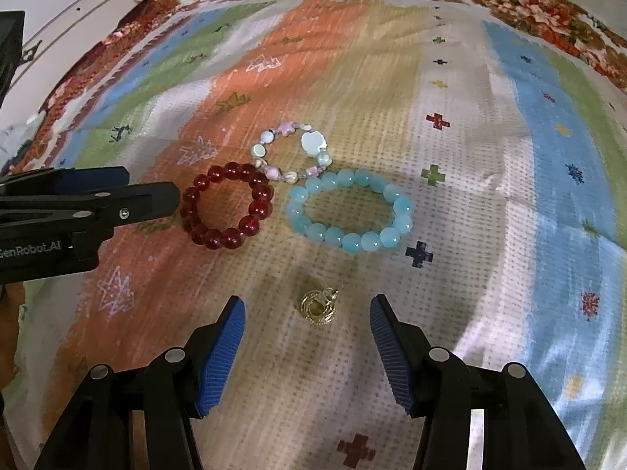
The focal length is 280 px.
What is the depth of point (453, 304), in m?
0.134
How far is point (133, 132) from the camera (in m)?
0.249
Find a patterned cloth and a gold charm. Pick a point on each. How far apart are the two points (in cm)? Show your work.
Patterned cloth: at (535, 170), depth: about 15.6 cm
Gold charm: at (318, 304), depth: about 14.8 cm
Difference across the image: about 19.1 cm
Depth difference = 15.6 - 14.8 = 0.8 cm
Straight-line distance = sqrt(difference across the image^2 + depth difference^2) = sqrt(19.1^2 + 0.8^2) = 19.1 cm
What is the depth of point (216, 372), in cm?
7.8
